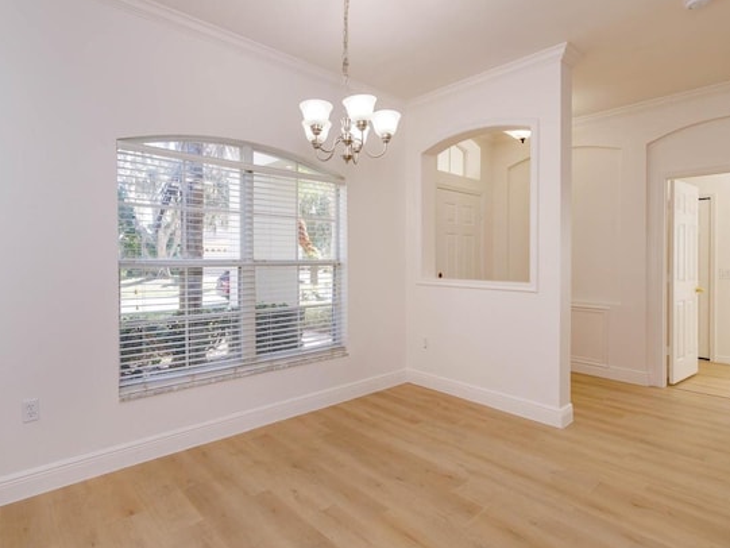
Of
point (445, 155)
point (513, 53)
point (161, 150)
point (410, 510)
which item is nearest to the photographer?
point (410, 510)

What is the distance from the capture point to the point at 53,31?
7.71ft

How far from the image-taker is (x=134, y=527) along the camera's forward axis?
2054mm

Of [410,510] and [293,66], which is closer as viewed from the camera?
[410,510]

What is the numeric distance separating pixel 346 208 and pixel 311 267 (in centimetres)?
64

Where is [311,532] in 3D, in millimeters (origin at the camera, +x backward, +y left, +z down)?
(-2053, 261, 1239)

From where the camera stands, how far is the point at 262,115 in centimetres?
329

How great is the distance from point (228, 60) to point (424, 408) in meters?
3.16

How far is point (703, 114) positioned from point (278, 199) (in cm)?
401

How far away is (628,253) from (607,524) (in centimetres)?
327

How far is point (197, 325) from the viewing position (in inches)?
118

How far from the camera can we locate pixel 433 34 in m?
3.10

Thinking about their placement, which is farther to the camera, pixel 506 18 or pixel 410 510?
pixel 506 18

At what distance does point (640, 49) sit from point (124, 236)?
12.9ft

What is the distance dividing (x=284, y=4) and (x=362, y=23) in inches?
21.3

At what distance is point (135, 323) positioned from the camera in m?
2.71

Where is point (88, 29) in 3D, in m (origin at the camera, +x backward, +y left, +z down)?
(-2.47, 1.62, -1.43)

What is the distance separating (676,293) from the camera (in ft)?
14.9

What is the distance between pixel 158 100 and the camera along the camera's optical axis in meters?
2.75

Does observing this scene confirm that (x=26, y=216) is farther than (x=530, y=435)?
No

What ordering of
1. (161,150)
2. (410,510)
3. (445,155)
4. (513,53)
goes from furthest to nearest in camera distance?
(445,155)
(513,53)
(161,150)
(410,510)

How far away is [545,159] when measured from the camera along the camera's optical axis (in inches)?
135

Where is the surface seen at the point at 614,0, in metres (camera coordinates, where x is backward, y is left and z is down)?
(-2.74, -1.55, -1.70)
